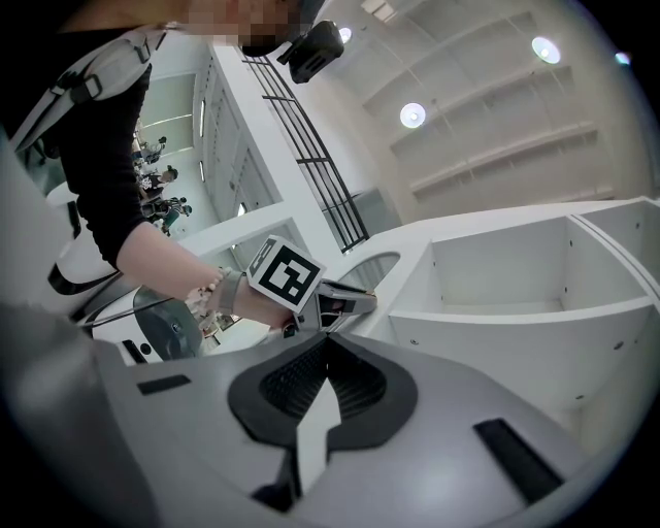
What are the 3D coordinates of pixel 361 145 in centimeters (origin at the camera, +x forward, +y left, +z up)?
(323.6, -72.0, 268.1)

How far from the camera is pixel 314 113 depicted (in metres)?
2.633

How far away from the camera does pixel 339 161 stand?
2930 millimetres

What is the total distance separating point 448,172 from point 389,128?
1.947 metres

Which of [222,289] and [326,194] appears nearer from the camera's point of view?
[222,289]

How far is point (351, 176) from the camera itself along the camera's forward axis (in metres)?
3.084

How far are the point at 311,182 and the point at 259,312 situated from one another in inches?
98.53

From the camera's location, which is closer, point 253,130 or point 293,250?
point 293,250

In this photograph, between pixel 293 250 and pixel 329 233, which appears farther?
pixel 329 233

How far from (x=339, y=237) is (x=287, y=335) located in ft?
7.887

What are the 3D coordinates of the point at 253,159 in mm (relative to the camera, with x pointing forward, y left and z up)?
(2198, 1311, 1649)

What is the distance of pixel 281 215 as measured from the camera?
5.506 feet

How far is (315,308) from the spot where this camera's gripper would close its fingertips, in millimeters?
79

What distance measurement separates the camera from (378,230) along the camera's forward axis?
13.204ft

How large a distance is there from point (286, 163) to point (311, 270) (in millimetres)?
2134

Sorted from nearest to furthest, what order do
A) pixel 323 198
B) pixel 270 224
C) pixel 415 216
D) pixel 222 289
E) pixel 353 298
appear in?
1. pixel 222 289
2. pixel 353 298
3. pixel 270 224
4. pixel 323 198
5. pixel 415 216

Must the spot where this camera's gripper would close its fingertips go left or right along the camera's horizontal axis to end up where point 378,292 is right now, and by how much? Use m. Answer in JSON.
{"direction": "right", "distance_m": 0.103}

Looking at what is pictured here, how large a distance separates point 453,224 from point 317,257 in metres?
1.498

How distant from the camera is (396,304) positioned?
0.259 metres

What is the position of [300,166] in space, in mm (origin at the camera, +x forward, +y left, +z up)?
(2213, 482, 1427)

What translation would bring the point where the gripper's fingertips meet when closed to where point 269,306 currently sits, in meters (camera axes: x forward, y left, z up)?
(0.087, 0.075, -0.012)

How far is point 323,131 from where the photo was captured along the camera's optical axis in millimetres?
2737

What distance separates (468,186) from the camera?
9.398ft

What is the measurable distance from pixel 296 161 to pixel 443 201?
3.800m

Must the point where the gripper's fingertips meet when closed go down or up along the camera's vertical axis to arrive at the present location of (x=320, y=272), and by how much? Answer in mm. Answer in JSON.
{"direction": "up", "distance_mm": 35}

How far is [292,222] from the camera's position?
71.01 inches

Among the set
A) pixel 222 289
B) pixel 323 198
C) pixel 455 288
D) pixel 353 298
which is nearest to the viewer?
pixel 222 289
